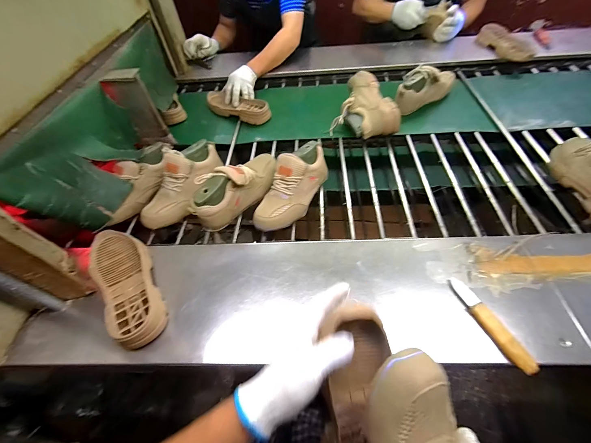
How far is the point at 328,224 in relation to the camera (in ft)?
3.350

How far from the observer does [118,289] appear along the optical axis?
49.4cm

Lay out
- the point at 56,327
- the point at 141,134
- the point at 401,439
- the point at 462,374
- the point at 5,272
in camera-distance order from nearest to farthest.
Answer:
the point at 401,439, the point at 5,272, the point at 56,327, the point at 141,134, the point at 462,374

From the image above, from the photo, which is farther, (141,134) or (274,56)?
(274,56)

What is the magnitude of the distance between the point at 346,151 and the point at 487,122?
0.560m

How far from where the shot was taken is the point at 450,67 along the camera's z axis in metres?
1.036

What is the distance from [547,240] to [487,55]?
900mm

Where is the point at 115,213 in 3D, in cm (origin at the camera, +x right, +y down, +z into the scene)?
(-42.9, -2.0, 61.4)

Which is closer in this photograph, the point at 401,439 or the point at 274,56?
the point at 401,439

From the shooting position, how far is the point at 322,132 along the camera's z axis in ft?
2.739

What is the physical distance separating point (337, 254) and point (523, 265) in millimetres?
351

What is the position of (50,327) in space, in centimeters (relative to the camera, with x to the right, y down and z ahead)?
(-45.7, 19.8, 48.0)

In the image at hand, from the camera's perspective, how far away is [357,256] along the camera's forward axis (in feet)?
1.727

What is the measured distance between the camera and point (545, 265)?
49.0 cm

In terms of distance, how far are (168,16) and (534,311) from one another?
137.8 cm

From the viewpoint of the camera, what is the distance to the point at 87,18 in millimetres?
725

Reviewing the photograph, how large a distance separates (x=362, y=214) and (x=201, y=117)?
720 millimetres

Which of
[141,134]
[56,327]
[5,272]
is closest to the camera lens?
[5,272]

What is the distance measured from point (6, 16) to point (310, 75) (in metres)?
0.874

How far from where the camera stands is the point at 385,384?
0.255 m

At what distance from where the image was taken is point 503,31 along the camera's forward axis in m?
1.035

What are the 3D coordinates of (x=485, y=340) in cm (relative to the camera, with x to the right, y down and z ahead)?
(31.4, 19.6, 42.6)

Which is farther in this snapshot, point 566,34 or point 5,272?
point 566,34
